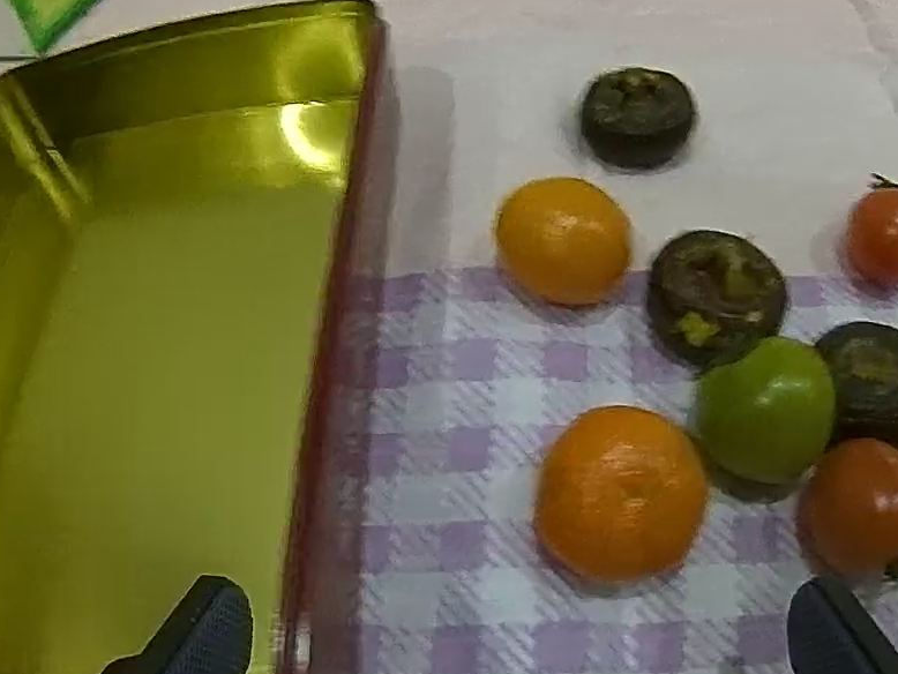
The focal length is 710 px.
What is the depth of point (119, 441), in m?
0.193
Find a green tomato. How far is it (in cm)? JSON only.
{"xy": [765, 406], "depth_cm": 16.1}
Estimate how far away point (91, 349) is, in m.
0.209
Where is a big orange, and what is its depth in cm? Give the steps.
Location: (625, 495)
Edge pixels: (612, 582), (632, 408)
Apparent size = √((632 − 612)² + (582 − 408)²) = 175 px
Physical size ≈ 4.0 cm
Depth = focal length × physical size ÷ apparent size = 710 × 4.0 ÷ 175 = 16.2 cm
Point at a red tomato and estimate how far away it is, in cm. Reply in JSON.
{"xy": [893, 229], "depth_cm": 19.6}
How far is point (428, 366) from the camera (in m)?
0.202
